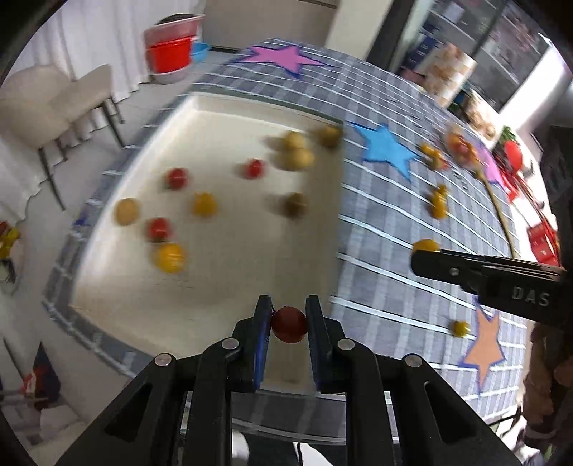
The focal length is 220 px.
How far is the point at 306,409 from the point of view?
148mm

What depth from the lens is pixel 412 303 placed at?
0.668 ft

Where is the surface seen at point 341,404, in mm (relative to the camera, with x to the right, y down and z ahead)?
(46, 142, 154)

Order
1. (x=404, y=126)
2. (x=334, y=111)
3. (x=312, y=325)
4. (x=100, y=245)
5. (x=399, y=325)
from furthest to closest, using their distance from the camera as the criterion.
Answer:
1. (x=404, y=126)
2. (x=334, y=111)
3. (x=399, y=325)
4. (x=100, y=245)
5. (x=312, y=325)

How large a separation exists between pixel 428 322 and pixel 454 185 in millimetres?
261

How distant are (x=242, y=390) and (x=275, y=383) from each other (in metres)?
0.109

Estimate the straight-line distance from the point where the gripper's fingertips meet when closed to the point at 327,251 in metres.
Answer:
0.069

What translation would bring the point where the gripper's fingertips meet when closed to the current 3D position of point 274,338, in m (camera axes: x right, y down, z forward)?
(-0.011, 0.042, 0.038)

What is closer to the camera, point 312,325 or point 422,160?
point 312,325

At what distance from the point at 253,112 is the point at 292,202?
0.154 meters

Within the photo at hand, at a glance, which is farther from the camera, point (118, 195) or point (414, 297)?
point (414, 297)

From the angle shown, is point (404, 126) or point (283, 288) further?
point (404, 126)

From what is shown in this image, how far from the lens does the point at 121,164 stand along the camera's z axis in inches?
7.85

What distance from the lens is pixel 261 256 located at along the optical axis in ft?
0.622

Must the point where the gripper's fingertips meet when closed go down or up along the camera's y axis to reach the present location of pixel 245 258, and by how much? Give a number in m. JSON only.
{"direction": "up", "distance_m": 0.023}

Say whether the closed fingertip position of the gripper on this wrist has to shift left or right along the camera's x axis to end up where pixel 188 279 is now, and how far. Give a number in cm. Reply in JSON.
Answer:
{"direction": "left", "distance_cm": 8.3}

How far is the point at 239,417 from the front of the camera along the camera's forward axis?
13.5 centimetres

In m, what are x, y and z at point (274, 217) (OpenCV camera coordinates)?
(-0.014, -0.026, 0.206)

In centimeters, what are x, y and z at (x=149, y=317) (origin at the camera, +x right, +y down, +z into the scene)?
(-11.6, 6.1, 15.0)

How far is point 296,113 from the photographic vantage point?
0.804ft

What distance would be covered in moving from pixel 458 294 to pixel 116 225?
0.402 m

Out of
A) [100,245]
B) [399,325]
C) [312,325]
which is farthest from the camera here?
[399,325]

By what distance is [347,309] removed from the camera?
0.190 meters

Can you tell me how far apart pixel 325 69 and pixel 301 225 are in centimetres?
42.0

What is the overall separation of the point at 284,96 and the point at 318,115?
0.101 m

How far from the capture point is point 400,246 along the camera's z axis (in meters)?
0.228

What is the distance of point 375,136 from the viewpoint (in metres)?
0.298
